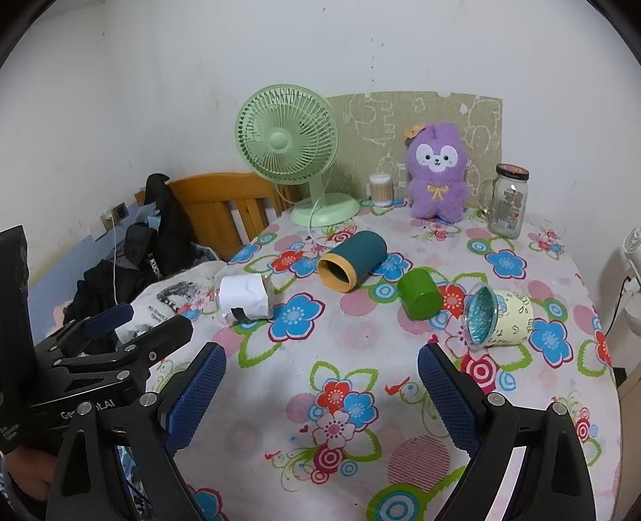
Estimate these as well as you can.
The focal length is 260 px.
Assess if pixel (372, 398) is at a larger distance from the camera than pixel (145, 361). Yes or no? yes
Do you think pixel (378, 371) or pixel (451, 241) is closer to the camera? pixel (378, 371)
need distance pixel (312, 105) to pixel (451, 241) 0.362 meters
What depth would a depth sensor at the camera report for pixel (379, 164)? 0.606 meters
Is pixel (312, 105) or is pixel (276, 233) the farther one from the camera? pixel (276, 233)
